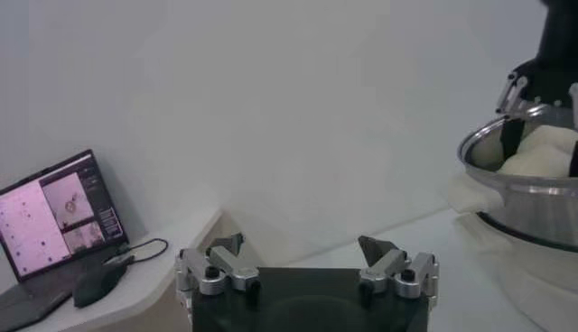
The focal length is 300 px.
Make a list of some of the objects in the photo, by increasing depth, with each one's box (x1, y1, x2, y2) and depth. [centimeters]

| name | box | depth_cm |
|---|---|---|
| silver metal steamer pot | [458, 105, 578, 252] | 28.0 |
| black computer mouse | [73, 256, 135, 308] | 48.8 |
| black laptop | [0, 151, 128, 332] | 75.0 |

